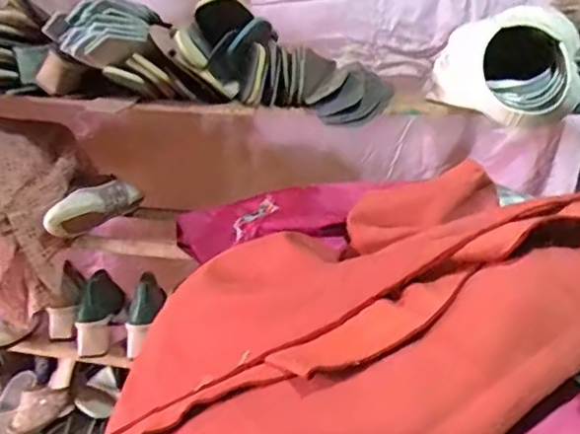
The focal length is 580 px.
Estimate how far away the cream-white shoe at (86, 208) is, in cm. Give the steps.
Opposite edges: (45, 230), (135, 187)
Actual span across the view ≈ 18.2 cm
Span in pixels = √((135 - 45)² + (230 - 187)²) = 100 px
Depth = focal length · actual span / span in pixels = 580 · 18.2 / 100 = 105.6 cm
